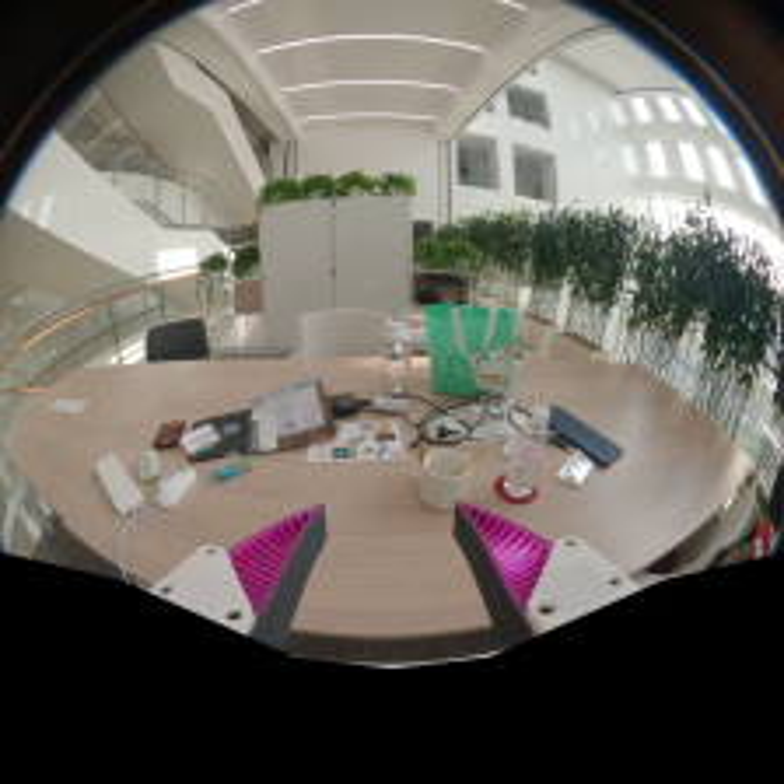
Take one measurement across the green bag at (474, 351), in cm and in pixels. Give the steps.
Actual size: about 24.1 cm
Endpoints: (428, 351), (512, 351)
Size in the image = 512 - 428 = 84 px
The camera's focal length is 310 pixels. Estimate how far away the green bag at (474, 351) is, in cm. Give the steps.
Depth = focal length * actual size / size in the image = 310 * 24.1 / 84 = 88.9 cm
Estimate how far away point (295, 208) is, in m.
2.544
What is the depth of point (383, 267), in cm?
286.8
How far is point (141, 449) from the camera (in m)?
0.577
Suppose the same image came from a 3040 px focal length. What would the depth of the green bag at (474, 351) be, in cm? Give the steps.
Depth = focal length * actual size / size in the image = 3040 * 24.1 / 84 = 872.2 cm
